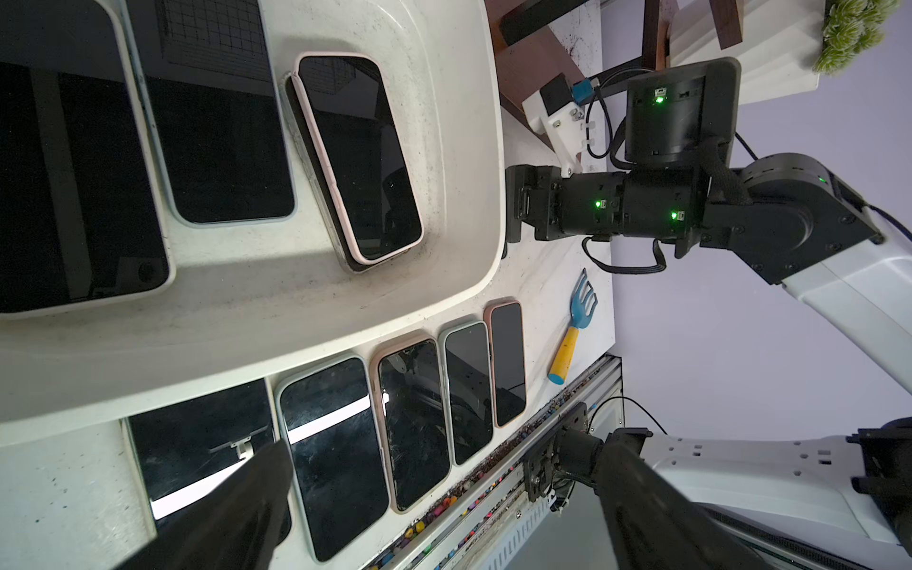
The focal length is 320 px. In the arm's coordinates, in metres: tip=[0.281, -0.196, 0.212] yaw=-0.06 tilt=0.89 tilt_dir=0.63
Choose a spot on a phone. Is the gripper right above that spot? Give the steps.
Phone: at (337, 81)
Spot straight below the gripper: (269, 365)
Offset right in the picture ≈ 0.041 m
Offset up in the picture ≈ 0.211 m
Picture right, in the arm's axes = (cos(yaw), sin(yaw)) = (cos(-0.06), sin(-0.06)) = (0.998, -0.060)
Picture up, in the arm's axes = (-sin(yaw), cos(yaw)) = (0.060, 0.998)
Move = offset right * picture right + offset up * picture up = 0.041 * (0.998, -0.060) + 0.211 * (0.060, 0.998) = (0.054, 0.208) m
Target = tip + move = (0.281, -0.196) + (0.054, 0.208) = (0.335, 0.012) m
Length of the move = sqrt(0.054^2 + 0.208^2) = 0.215 m
Lined up (within 0.02 m)? 0.215 >= 0.02, so no
